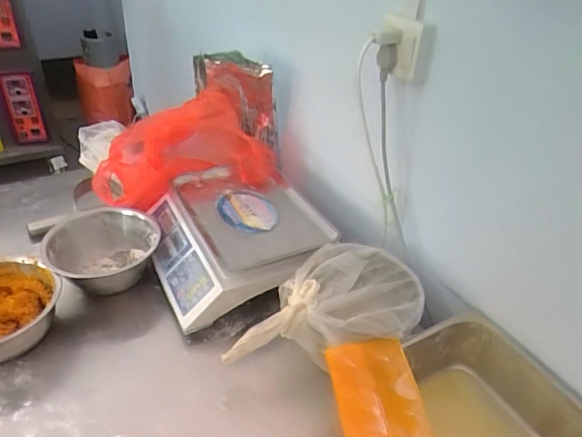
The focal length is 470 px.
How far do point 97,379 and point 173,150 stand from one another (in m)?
0.52

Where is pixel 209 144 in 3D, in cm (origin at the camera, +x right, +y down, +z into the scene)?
(-18.1, -16.4, 105.6)

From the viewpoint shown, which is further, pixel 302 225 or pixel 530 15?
pixel 302 225

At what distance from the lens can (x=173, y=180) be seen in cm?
99.7

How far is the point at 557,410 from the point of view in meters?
0.64

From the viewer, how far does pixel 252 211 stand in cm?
93.6

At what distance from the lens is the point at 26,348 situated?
78.1 centimetres

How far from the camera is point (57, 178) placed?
1.22 metres

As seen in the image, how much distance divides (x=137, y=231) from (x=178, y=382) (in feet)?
1.15

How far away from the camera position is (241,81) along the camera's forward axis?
104.9 cm

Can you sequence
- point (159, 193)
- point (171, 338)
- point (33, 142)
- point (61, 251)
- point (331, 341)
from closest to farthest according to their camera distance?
point (331, 341)
point (171, 338)
point (61, 251)
point (159, 193)
point (33, 142)

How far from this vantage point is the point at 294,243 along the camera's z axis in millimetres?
860

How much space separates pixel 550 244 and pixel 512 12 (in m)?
0.40

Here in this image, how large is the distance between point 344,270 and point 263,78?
491mm

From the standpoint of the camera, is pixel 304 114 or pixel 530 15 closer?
pixel 530 15

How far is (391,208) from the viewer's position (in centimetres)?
83.8

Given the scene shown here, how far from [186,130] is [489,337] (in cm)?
72.9

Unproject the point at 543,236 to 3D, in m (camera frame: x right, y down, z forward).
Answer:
(0.449, 0.031, 0.842)

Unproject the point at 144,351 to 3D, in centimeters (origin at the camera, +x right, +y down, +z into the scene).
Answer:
(-25.0, 22.7, 80.7)

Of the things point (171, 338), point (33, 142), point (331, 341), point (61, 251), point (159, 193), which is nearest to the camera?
point (331, 341)

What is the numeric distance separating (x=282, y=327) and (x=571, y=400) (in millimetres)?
393

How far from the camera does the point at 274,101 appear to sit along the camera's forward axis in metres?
1.09
